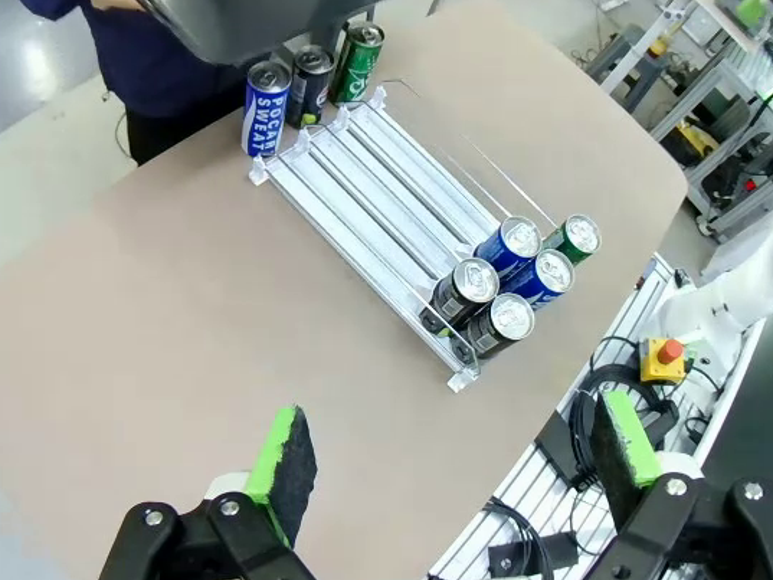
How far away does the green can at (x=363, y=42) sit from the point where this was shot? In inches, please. Roughly 24.9 inches.
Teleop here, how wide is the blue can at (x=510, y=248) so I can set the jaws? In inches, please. 2.6 inches
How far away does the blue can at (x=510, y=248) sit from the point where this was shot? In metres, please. The blue can at (x=510, y=248) sits about 0.555 metres away.
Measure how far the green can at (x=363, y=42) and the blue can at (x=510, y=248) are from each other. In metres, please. Somewhere around 0.328 metres.
